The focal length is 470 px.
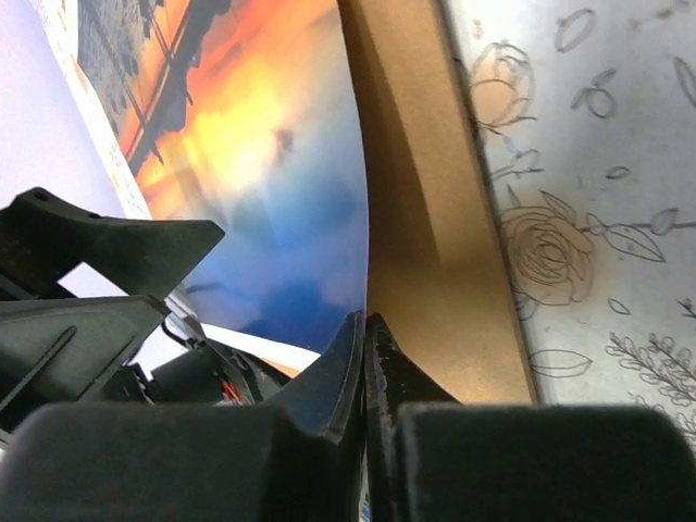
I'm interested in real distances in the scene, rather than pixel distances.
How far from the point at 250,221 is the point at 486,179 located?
0.16 metres

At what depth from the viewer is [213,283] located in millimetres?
367

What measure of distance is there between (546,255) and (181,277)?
0.24 meters

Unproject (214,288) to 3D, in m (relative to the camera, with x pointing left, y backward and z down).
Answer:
(0.104, -0.373, 0.022)

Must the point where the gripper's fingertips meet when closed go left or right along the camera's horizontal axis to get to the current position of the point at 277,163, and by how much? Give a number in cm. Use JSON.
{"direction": "left", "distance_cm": 3.4}

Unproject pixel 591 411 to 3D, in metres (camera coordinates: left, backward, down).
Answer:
(-0.017, -0.033, 0.011)

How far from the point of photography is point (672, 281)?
0.09 m

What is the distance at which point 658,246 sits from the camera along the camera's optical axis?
0.09 metres

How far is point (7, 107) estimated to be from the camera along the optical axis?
0.61 m

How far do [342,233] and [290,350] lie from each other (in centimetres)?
13.0

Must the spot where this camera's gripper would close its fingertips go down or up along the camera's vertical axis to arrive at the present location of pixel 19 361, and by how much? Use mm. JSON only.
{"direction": "down", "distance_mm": 22}

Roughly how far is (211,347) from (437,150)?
1.370ft

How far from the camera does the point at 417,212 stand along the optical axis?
5.40 inches

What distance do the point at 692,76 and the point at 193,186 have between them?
28.5 cm

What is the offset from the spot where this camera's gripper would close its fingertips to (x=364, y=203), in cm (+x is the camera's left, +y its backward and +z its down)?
(0.0, -0.7, -3.9)

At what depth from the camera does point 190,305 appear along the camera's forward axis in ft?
1.56

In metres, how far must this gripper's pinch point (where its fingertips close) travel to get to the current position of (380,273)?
0.02

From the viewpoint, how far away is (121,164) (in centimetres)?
51.5

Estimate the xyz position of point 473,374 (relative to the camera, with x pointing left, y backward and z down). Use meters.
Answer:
(-0.039, -0.145, 0.036)

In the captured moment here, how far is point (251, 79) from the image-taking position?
0.18 meters

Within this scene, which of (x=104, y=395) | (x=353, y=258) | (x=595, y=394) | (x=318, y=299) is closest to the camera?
(x=595, y=394)

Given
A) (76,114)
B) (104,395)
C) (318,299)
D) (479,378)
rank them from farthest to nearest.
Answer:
(76,114)
(104,395)
(318,299)
(479,378)

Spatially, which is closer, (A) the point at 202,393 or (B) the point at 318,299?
(B) the point at 318,299

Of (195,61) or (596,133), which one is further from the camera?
(195,61)

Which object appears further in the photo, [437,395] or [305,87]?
[305,87]

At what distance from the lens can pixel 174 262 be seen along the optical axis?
11.39 inches

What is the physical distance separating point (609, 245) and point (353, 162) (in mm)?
83
